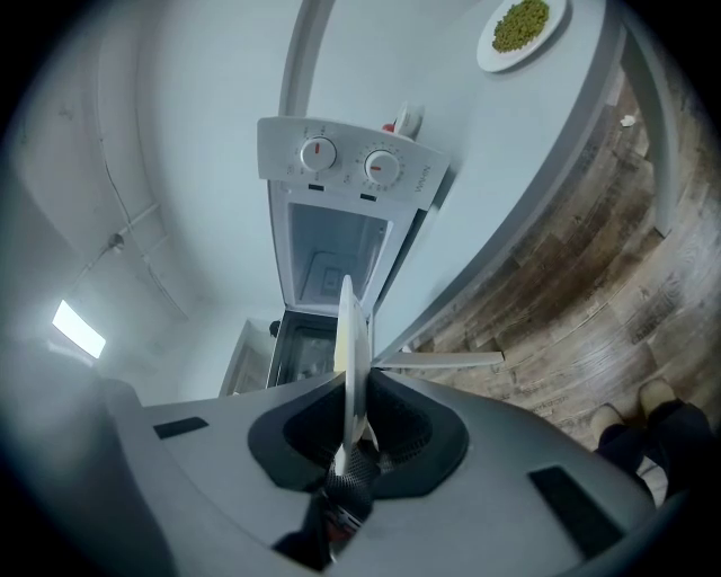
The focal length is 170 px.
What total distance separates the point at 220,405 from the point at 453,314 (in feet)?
4.464

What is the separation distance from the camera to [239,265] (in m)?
1.759

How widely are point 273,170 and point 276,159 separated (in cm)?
1.6

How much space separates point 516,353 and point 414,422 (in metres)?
0.945

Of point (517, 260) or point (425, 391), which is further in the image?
point (517, 260)

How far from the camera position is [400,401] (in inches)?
2.99

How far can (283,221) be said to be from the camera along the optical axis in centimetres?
26.6

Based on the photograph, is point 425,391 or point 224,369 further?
point 224,369

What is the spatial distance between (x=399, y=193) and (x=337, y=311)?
0.347 meters

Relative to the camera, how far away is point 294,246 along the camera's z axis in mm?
323

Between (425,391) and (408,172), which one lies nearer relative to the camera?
(425,391)

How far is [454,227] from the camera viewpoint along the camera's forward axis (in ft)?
0.616

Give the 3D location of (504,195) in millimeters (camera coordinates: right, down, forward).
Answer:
(125, -84, 114)

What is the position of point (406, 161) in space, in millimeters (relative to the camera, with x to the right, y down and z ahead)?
(52, -154, 175)

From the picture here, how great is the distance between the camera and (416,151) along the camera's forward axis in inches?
6.48

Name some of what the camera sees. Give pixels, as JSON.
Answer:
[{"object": "plate", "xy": [348, 338]}]

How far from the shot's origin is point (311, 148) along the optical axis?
0.152 metres

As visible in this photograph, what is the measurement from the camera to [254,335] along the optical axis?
267.8 centimetres
